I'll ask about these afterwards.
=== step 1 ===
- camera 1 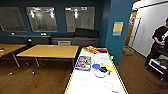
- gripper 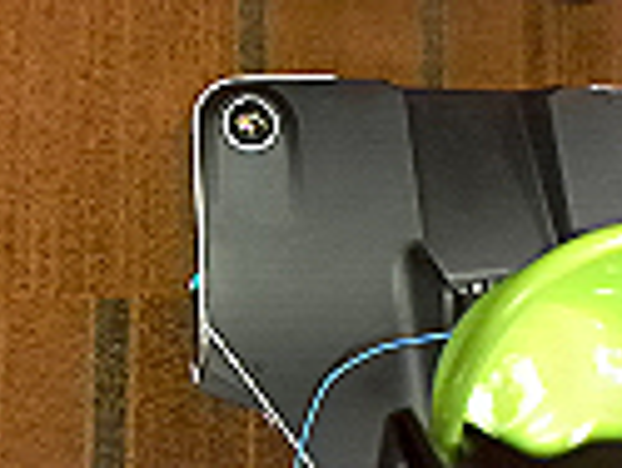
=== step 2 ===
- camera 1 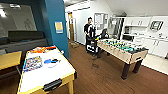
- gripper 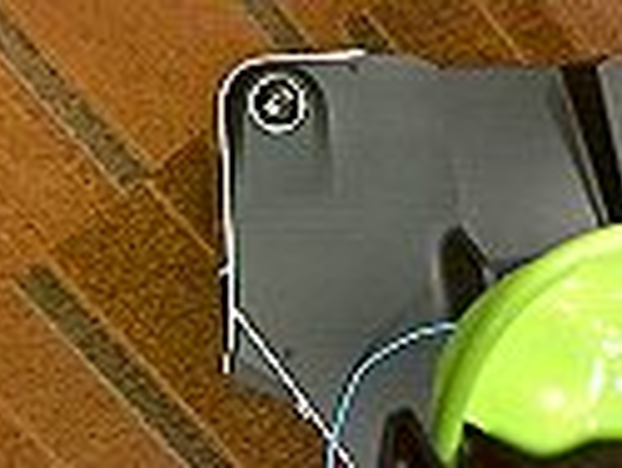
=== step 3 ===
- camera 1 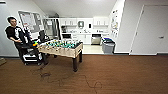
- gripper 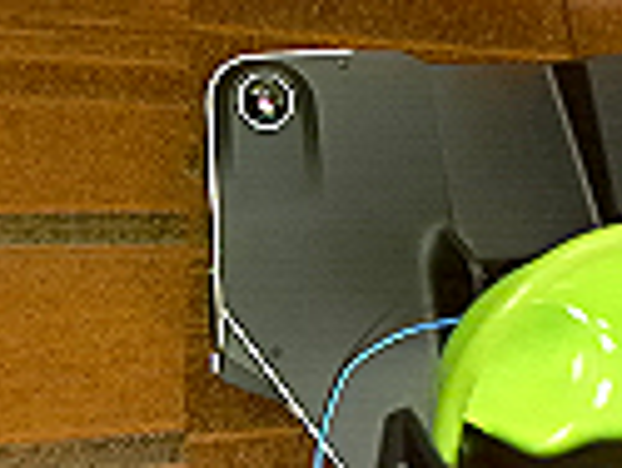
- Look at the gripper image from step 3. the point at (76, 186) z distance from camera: 69.1 cm
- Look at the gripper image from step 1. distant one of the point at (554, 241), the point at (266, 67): The point at (266, 67)
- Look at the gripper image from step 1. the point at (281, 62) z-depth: 75.9 cm
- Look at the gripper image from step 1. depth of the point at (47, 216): 68.8 cm
